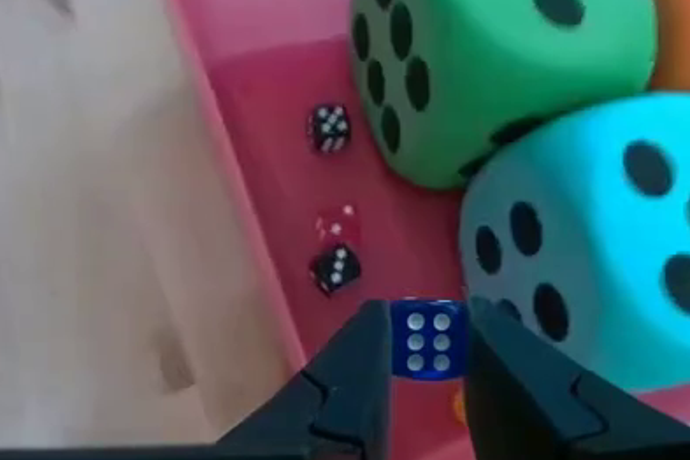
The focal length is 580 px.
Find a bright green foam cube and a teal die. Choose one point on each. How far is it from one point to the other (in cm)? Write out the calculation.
Bright green foam cube: at (503, 27), depth ≈ 15.6 cm
Teal die: at (639, 243), depth ≈ 14.8 cm
Difference across the image ≈ 6.8 cm
Depth difference = 15.6 − 14.8 = 0.8 cm
Straight-line distance = √(difference across the image² + depth difference²) = √(6.8² + 0.8²) = 6.8 cm
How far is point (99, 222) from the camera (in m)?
0.192
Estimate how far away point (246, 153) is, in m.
0.213
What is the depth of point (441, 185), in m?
0.204
